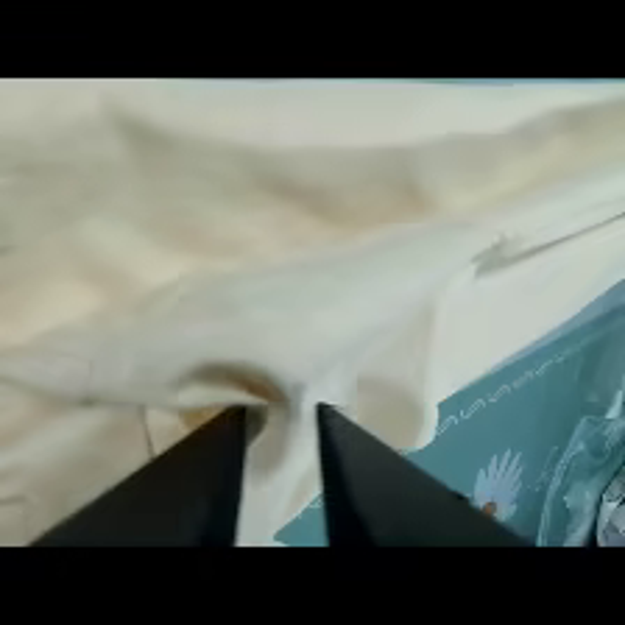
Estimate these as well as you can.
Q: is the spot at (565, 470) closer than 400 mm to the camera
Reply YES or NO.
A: NO
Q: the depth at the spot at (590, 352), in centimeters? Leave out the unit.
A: 55.5
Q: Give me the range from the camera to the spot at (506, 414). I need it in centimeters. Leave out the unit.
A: 46.3
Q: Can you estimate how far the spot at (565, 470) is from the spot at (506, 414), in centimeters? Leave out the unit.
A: 18.4
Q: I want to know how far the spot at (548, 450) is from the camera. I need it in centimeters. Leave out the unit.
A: 55.2
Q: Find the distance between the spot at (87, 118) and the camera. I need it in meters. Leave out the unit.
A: 0.185
